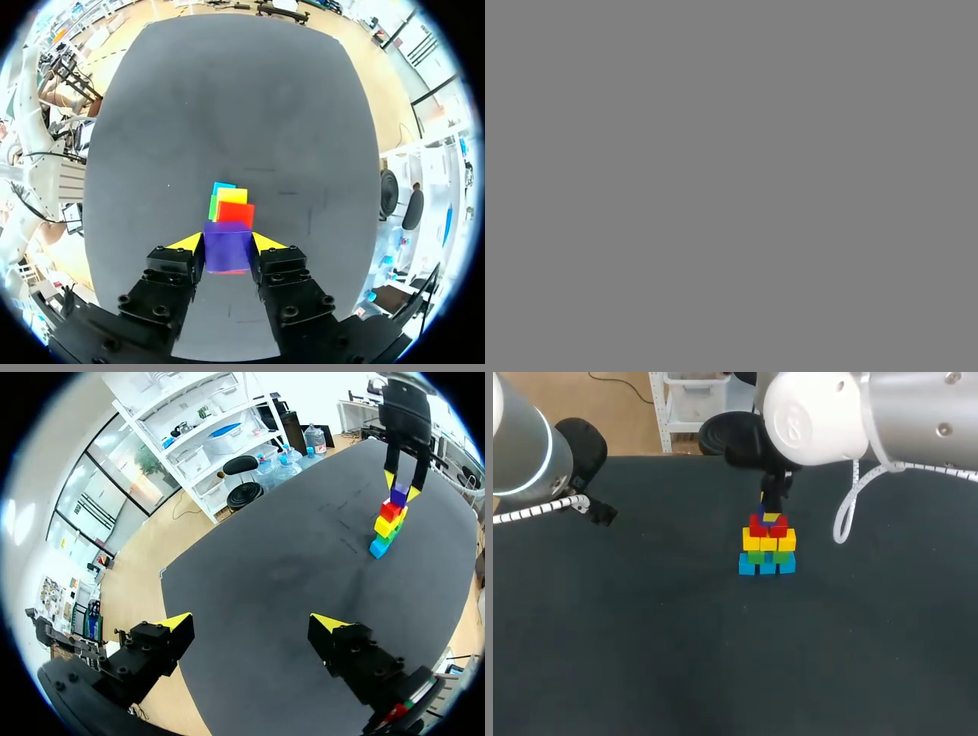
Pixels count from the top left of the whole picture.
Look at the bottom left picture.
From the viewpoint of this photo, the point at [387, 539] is 0.233 meters away.
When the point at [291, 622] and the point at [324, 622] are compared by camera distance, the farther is the point at [291, 622].
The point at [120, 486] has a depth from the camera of 2.032 meters.
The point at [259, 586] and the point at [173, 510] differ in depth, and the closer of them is the point at [259, 586].
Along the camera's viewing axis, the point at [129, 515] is 2.537 meters out.
